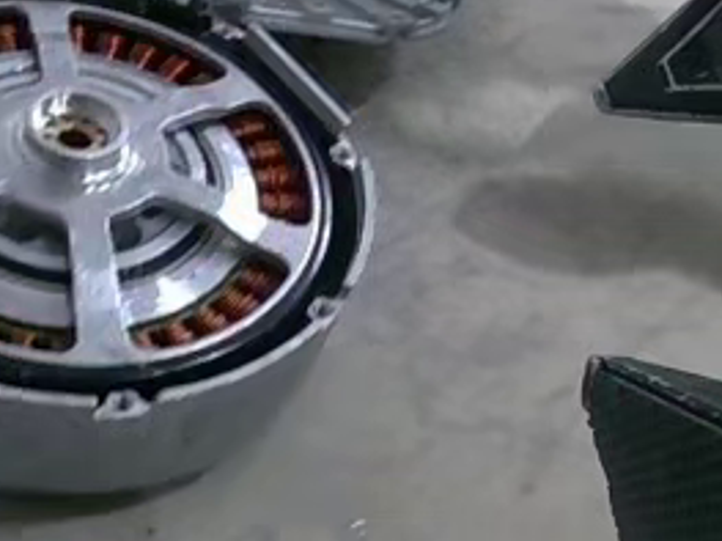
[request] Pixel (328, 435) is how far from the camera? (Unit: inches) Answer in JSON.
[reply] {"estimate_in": 6.4}
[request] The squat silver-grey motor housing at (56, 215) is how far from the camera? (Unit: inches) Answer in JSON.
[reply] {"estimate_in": 5.3}
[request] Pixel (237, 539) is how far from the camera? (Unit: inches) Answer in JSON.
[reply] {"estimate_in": 5.7}
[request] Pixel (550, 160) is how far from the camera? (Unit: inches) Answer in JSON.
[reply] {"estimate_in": 8.8}
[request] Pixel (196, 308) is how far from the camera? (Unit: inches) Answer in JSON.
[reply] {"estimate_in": 5.3}
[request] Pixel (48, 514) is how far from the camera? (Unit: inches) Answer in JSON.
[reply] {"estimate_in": 5.5}
